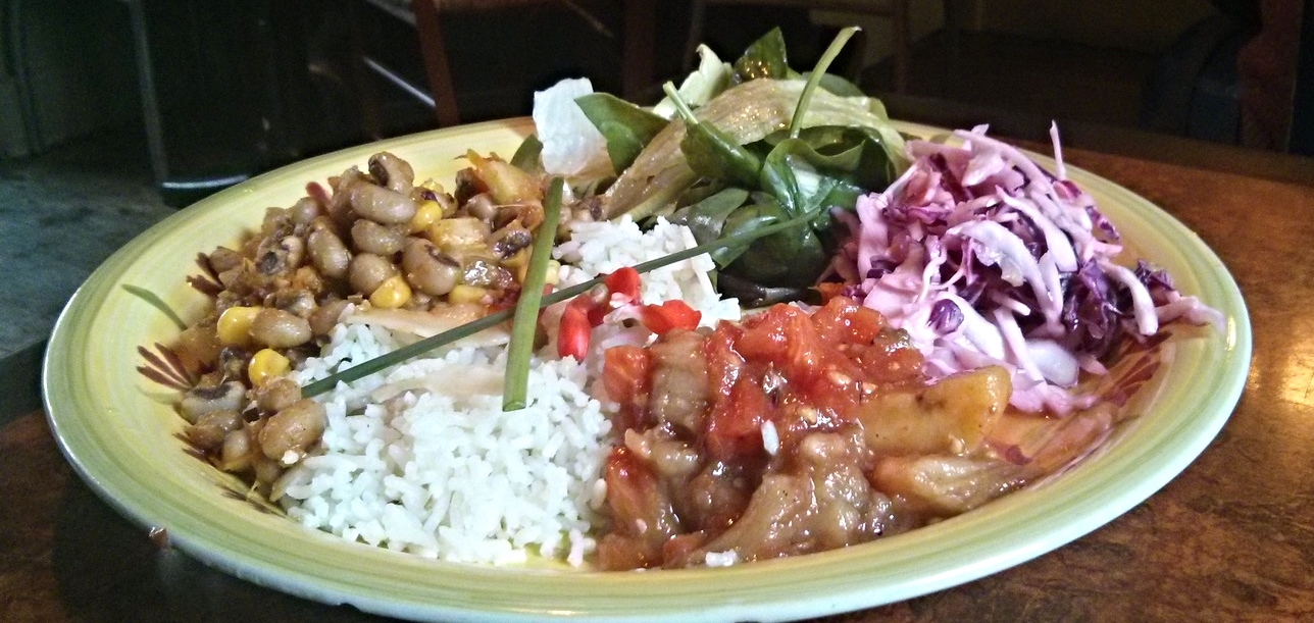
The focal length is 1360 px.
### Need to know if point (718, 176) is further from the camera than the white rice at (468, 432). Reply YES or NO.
YES

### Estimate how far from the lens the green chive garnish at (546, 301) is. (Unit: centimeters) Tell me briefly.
The green chive garnish at (546, 301) sits 30.1 cm from the camera.

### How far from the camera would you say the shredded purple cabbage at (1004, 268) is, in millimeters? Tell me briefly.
In this image, the depth of the shredded purple cabbage at (1004, 268) is roughly 331 mm.

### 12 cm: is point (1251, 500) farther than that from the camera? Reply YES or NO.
YES

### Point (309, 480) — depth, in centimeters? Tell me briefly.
Looking through the camera, point (309, 480) is about 28.3 cm away.

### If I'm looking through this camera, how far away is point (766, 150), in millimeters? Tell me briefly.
The estimated depth of point (766, 150) from the camera is 378 mm.

